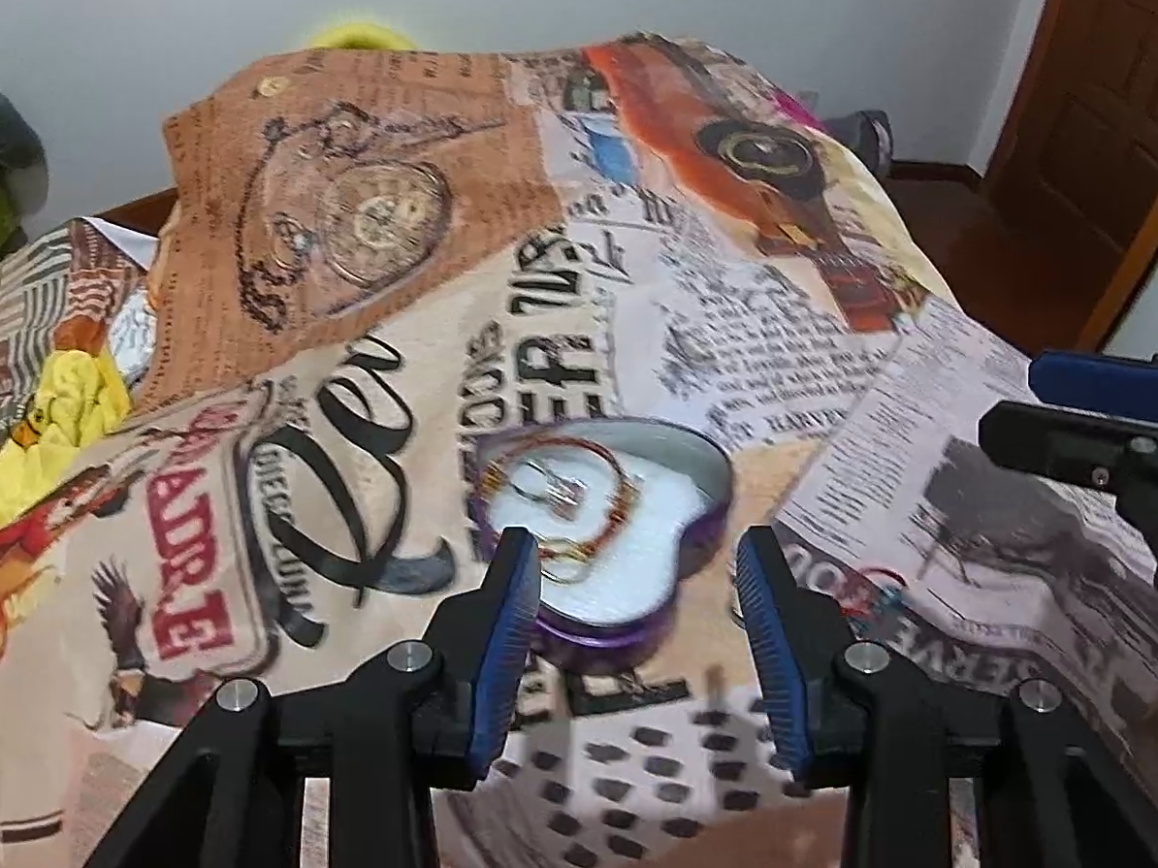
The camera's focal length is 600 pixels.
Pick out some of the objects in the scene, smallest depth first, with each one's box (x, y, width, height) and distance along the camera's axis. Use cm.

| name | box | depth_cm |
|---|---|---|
| purple heart-shaped box | [468, 418, 265, 257] | 18.0 |
| beaded bracelet | [482, 435, 156, 148] | 21.7 |
| yellow round object | [309, 20, 108, 30] | 103.0 |

